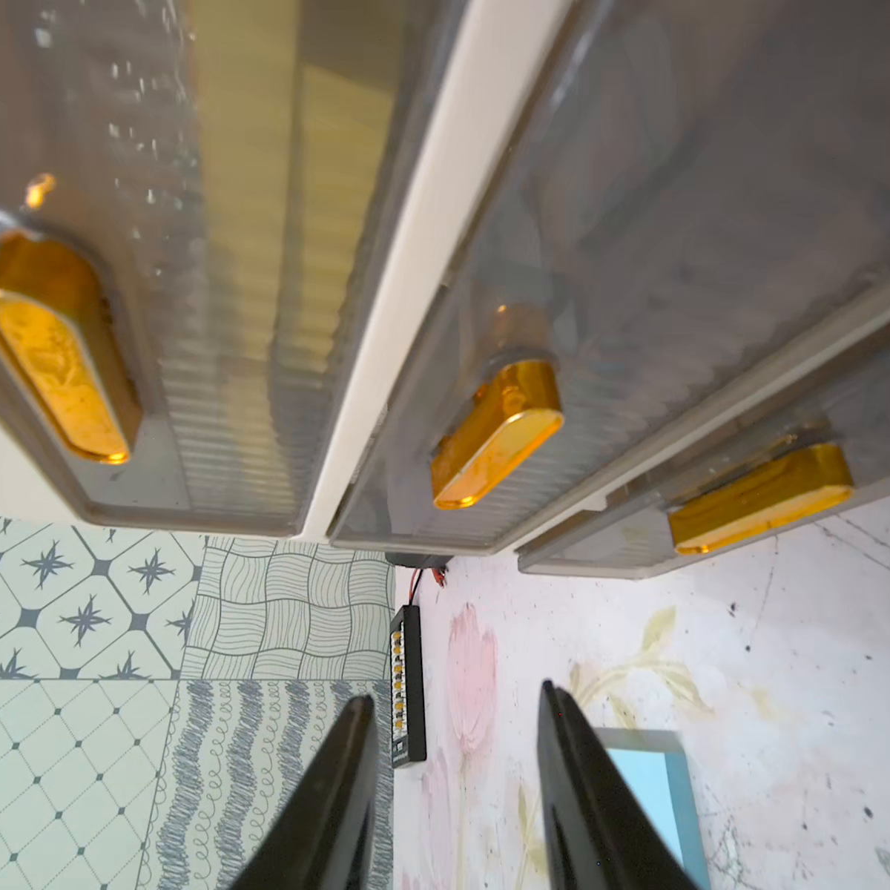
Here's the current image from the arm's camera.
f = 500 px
Question: For the hand to aim right at the gold handle at (x=515, y=418), up or down according to its camera?
Answer: Up

Question: remaining TCP advance to the gold handle at (x=515, y=418)? A rough figure will do.
Answer: Approx. 3 centimeters

Question: Is the gold handle at (x=515, y=418) to the gripper's left or to its right?
Answer: Right

